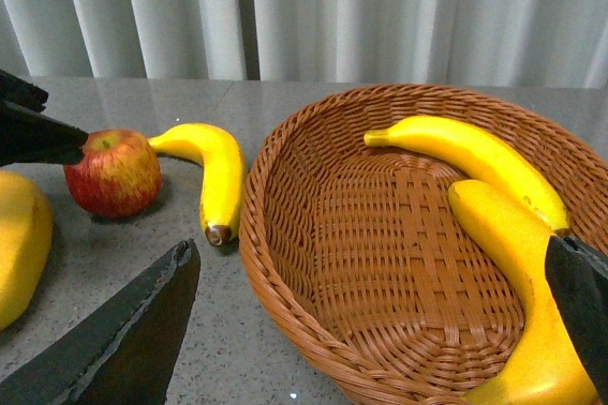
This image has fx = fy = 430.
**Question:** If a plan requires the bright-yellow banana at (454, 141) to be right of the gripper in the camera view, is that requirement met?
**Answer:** Yes

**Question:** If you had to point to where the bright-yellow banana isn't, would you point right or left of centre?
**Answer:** Left

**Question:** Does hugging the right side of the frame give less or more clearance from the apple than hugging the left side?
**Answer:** More

